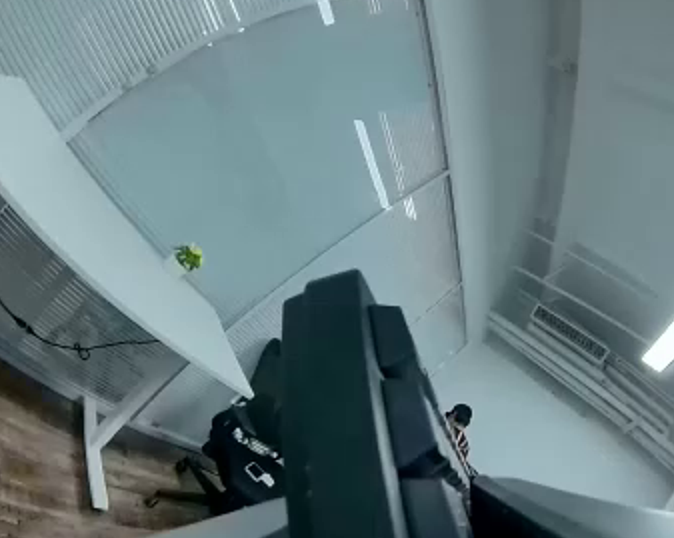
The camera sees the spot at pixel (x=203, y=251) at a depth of 1.27 metres.
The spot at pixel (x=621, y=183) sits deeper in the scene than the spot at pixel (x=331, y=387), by 1.44 metres.
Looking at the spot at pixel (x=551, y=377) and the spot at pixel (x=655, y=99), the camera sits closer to the spot at pixel (x=655, y=99).
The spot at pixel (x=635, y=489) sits 1.50 metres from the camera.
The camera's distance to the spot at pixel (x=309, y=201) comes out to 1.40 metres.
